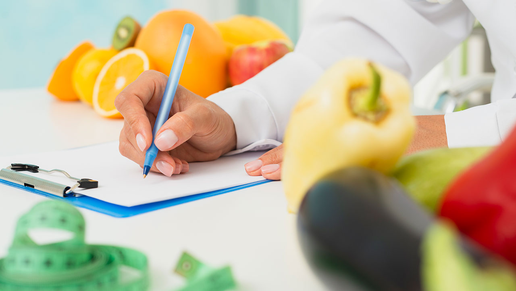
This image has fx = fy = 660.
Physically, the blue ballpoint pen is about 14.5 centimetres in length.
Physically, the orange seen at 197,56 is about 13.7 centimetres in length.
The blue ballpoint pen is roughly 0.9 centimetres across.
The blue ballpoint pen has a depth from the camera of 60.6 centimetres.
